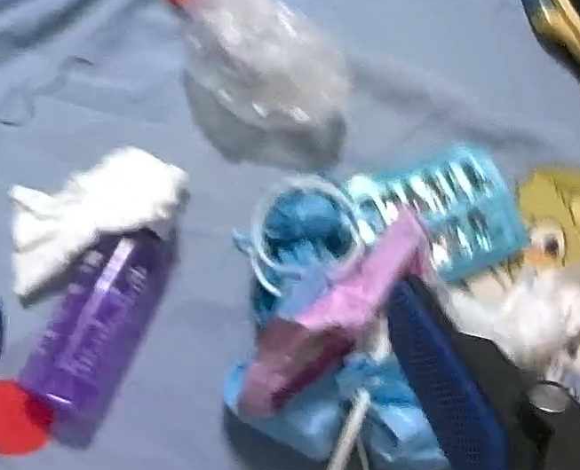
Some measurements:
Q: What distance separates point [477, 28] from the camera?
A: Estimated at 34.7 centimetres.
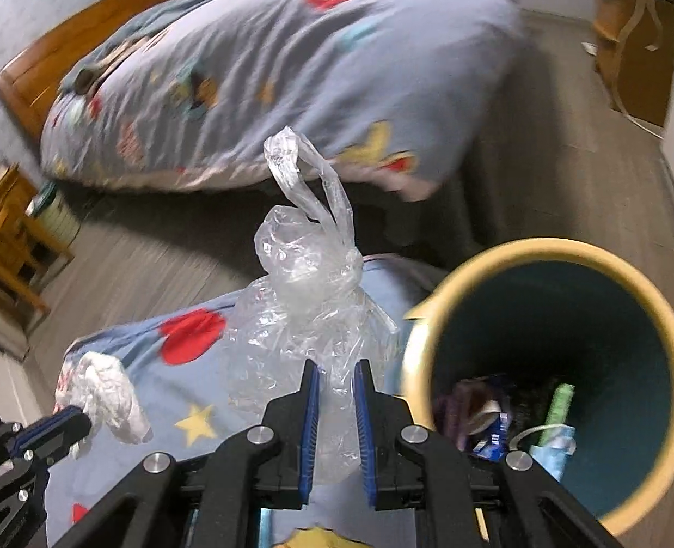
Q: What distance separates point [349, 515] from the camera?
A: Estimated at 20.3 centimetres.
